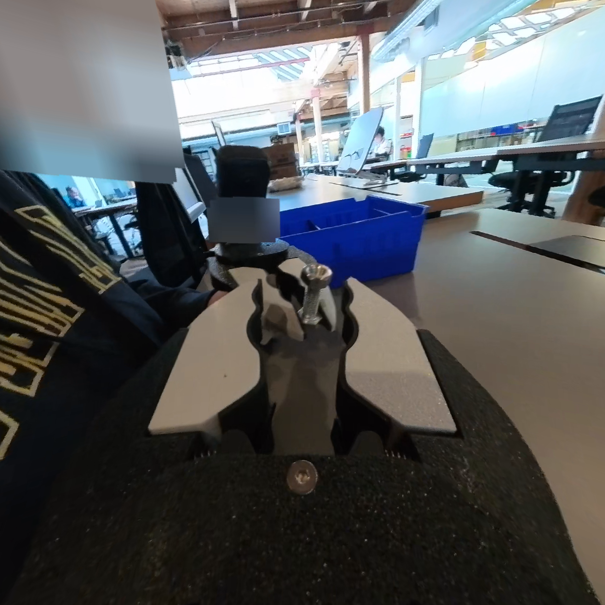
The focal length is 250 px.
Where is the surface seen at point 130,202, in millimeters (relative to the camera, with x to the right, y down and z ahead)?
(-2339, -1359, 3447)

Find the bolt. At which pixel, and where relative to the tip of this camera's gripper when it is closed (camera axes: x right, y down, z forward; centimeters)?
(309,299), offset (0.5, 0.9, 1.6)

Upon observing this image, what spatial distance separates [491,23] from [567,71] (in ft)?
5.542

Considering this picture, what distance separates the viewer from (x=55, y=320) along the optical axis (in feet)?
0.555

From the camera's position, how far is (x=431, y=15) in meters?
4.620

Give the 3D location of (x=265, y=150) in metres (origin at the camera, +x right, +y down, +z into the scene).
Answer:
(-0.265, -1.096, 1.833)

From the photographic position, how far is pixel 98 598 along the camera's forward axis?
0.036 m

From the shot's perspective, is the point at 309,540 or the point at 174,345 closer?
the point at 309,540

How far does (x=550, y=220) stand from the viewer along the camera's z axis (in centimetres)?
53.1

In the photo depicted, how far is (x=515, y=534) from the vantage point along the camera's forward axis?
0.044 m

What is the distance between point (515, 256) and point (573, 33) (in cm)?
490.2

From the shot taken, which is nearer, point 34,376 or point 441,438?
point 441,438

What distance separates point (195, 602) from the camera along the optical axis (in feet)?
0.116

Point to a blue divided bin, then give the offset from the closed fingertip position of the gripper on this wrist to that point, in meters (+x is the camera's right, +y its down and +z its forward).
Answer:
(353, 242), offset (0.074, -0.076, 0.224)

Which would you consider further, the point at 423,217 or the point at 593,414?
the point at 423,217

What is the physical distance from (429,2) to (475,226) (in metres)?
5.486

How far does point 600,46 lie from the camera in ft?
9.088

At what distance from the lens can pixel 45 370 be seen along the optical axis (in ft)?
0.467

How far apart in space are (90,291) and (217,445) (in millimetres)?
206
